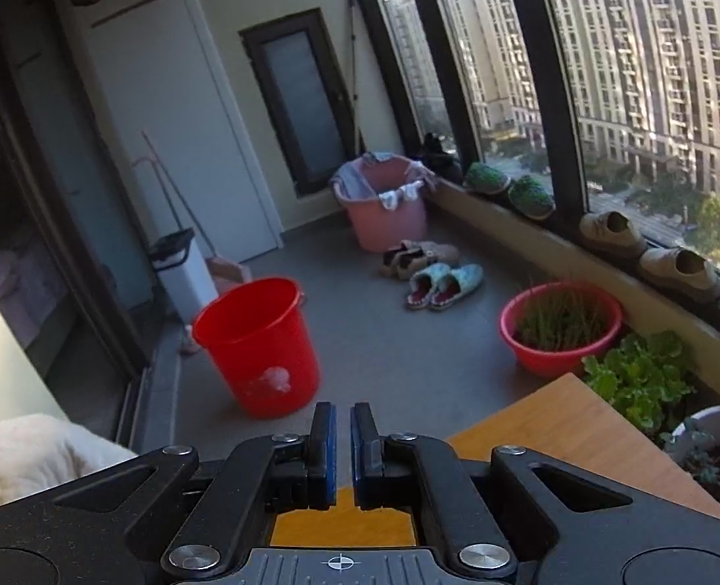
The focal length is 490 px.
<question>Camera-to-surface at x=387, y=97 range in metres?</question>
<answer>2.50m.</answer>
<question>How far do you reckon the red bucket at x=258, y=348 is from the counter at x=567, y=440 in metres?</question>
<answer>0.95m.</answer>
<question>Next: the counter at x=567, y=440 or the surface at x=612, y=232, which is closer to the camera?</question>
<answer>The counter at x=567, y=440.</answer>
